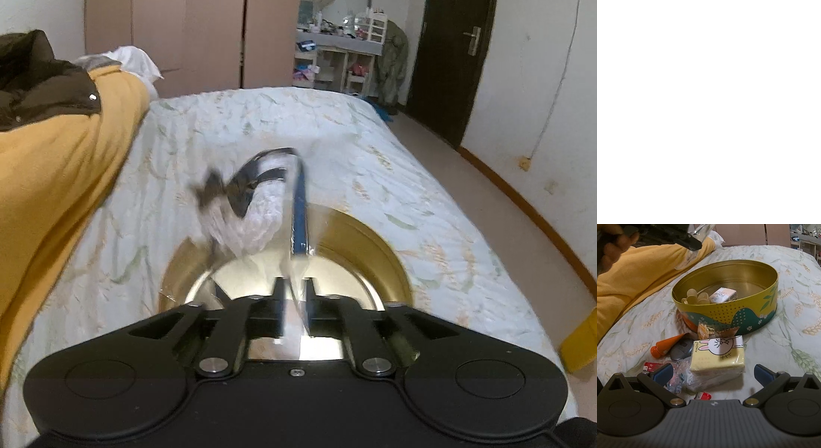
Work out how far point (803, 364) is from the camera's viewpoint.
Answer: 16.0 cm
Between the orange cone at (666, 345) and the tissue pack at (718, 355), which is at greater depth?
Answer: the orange cone
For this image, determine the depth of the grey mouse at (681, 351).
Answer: 23.0 cm
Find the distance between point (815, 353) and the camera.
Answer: 16.3 cm
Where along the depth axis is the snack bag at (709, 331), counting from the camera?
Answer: 21.4 cm
